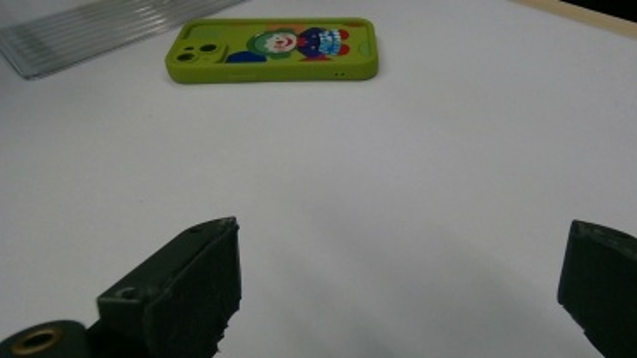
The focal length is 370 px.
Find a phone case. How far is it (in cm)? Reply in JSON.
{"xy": [230, 50], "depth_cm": 27.1}
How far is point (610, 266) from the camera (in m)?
0.08
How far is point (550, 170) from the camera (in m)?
0.21
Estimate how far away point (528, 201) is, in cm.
19.8
